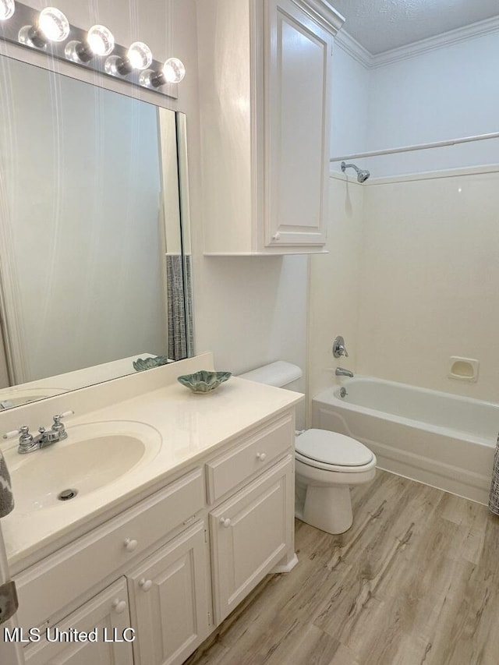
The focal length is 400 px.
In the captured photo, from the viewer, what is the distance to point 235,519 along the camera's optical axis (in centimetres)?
136

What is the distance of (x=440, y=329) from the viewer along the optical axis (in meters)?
2.88

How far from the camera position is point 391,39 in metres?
2.66

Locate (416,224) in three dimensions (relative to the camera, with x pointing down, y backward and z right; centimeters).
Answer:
(-78, -288, 122)

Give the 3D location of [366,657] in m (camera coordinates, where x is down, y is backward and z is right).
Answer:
(1.14, -1.39, 0.41)

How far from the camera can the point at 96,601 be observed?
3.13 ft

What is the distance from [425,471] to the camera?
240 centimetres

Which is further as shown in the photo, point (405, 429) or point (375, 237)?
point (375, 237)

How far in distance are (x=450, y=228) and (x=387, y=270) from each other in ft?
1.67

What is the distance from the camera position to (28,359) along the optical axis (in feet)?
4.22

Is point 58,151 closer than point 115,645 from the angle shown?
No

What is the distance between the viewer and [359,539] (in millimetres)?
1963

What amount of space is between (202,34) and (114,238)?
3.01ft

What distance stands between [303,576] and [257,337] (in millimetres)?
1146

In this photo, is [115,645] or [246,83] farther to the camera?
[246,83]

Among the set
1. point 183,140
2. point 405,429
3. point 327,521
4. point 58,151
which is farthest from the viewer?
point 405,429

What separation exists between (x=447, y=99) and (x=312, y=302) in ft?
5.56

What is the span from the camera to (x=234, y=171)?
5.21 feet

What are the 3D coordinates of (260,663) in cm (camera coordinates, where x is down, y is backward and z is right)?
(115, -138, 4)

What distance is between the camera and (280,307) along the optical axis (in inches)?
90.4

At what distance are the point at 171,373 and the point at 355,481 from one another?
1.01m

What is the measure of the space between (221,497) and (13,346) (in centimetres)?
82

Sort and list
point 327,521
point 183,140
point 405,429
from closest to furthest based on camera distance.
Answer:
1. point 183,140
2. point 327,521
3. point 405,429
